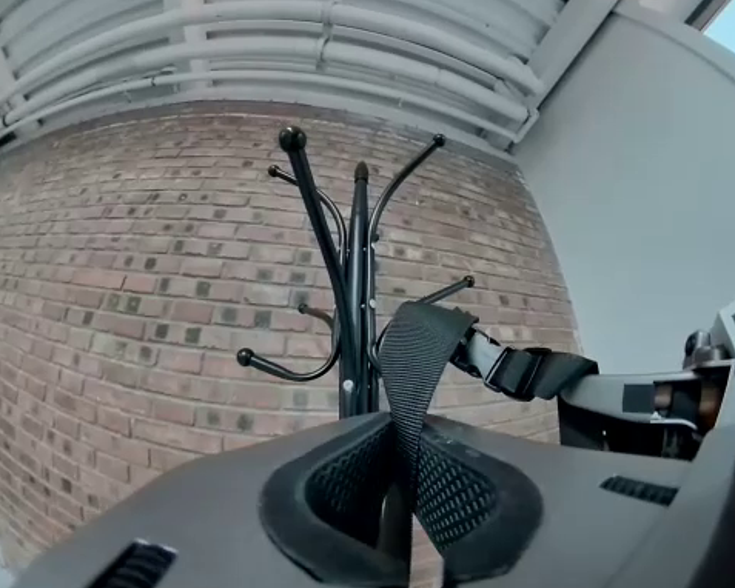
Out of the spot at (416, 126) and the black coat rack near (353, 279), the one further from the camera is the spot at (416, 126).
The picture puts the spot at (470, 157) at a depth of 1034mm.
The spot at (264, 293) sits 556mm from the camera.
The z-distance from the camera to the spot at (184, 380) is 438mm.
